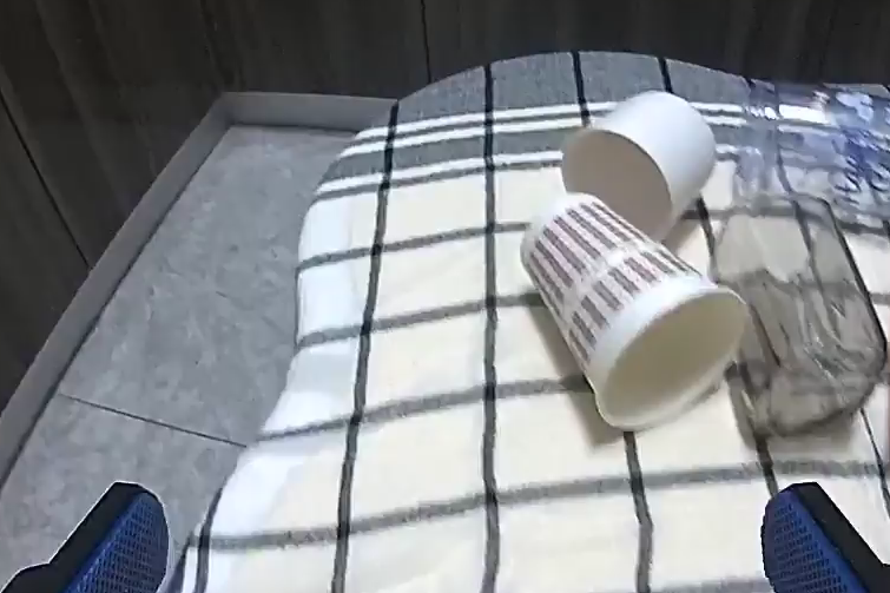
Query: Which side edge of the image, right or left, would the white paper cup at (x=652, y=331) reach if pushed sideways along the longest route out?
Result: left
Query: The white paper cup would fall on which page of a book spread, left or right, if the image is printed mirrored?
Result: left
